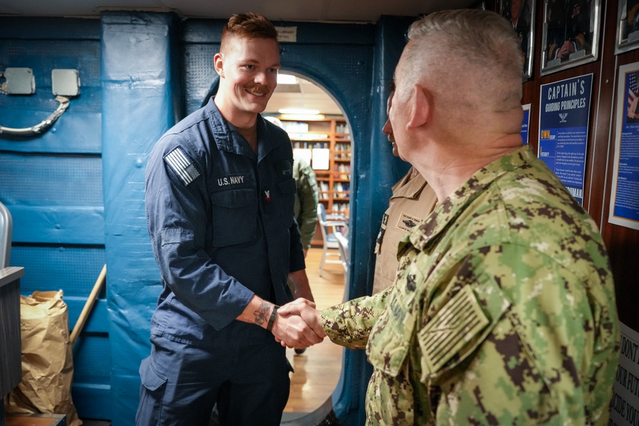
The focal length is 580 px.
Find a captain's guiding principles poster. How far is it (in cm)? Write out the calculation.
Location: (565, 130)
Opposite edges: (565, 80), (579, 203)
Size in pixels = sqrt((579 - 565)^2 + (203 - 80)^2) = 124 px
Physical size ≈ 40.5 cm
Distance = focal length * physical size / size in pixels = 580 * 40.5 / 124 = 189.4 cm
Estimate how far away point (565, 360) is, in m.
1.35
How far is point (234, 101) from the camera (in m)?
2.14
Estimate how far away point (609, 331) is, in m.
1.42
